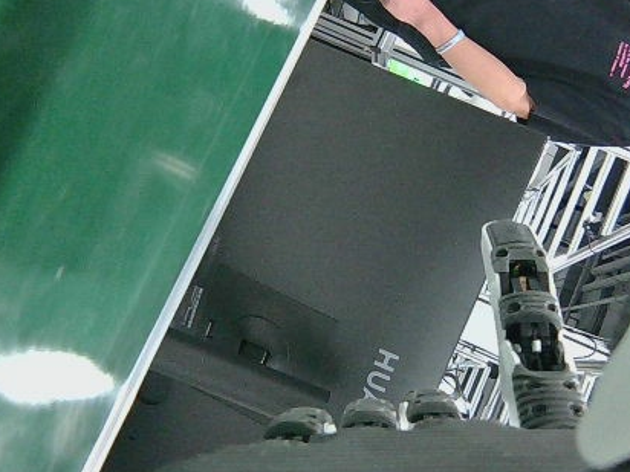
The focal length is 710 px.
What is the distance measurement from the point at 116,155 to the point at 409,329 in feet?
1.461

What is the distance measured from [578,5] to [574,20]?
3.3 cm

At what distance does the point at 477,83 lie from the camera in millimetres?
1540

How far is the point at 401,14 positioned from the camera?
152.2 cm

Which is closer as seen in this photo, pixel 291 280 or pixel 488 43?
pixel 291 280

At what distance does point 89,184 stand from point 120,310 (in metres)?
0.064

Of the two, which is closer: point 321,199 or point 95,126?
point 95,126

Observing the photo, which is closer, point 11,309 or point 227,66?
point 11,309

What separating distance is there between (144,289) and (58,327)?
5.0cm

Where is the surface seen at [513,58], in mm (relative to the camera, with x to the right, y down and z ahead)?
(434, -390, 1529)

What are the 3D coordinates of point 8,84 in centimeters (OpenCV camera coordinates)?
(-4.9, -2.5, 12.1)

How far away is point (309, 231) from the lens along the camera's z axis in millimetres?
606

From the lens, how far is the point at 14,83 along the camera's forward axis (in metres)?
0.122

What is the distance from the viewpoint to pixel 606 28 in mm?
1473

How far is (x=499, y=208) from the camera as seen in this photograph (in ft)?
1.812

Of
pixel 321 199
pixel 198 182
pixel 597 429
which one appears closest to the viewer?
pixel 597 429

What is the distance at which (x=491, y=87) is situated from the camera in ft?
5.019

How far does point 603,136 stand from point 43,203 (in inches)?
62.41

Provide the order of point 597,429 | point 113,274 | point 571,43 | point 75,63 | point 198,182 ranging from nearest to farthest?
point 597,429 < point 75,63 < point 113,274 < point 198,182 < point 571,43

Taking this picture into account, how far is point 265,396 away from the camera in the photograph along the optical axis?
554mm

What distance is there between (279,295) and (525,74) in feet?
3.689

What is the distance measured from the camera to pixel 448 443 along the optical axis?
90 mm

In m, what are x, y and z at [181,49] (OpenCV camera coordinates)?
(-0.032, -0.045, 0.177)
